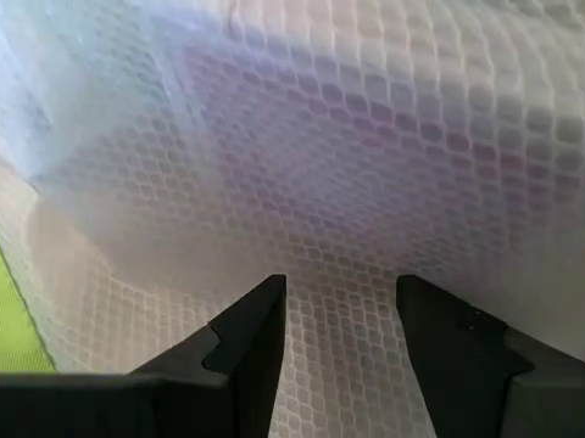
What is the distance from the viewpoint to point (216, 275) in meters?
0.122

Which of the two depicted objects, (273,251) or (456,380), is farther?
(273,251)

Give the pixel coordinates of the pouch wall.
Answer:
(406,146)

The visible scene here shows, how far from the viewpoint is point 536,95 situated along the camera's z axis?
0.070m

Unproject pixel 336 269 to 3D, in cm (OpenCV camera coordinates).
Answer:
(1.3, 1.4, 11.1)

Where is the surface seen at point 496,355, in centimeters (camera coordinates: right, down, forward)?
(3.3, 2.2, 6.2)

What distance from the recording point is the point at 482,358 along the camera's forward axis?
0.211ft

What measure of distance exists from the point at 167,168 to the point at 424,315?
0.081 meters

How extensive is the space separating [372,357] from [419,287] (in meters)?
0.026

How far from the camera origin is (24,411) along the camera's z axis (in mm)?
35

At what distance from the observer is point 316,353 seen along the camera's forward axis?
10.9cm

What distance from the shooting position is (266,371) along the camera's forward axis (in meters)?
0.077

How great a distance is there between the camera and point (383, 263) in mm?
109

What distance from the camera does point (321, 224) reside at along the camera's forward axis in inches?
4.20

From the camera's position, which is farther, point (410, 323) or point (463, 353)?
point (410, 323)

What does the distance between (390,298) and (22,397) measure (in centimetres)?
9.1

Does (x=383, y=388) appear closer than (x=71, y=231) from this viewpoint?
Yes

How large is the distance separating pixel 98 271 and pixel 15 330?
30 mm
